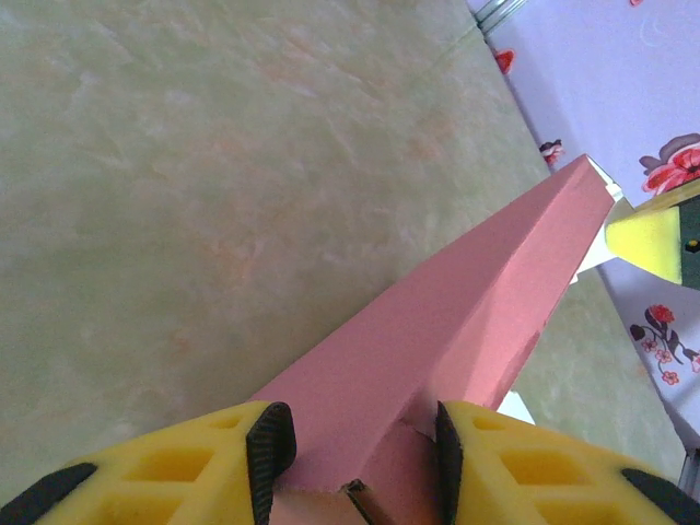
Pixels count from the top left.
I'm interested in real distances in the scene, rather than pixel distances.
(1) Measure how far the point at [305, 81] and the point at [563, 101] are from each other. Tell me briefly.
Solution: I'd say 522 mm.
(2) Any idea how far the point at [680, 233] is from the point at [394, 136]? Tell me briefly.
Solution: It's about 232 mm.
(3) Compare the depth of the point at [245, 477] and the point at [374, 42]. Which is farther? Tell me briefly.
Solution: Probably the point at [374, 42].
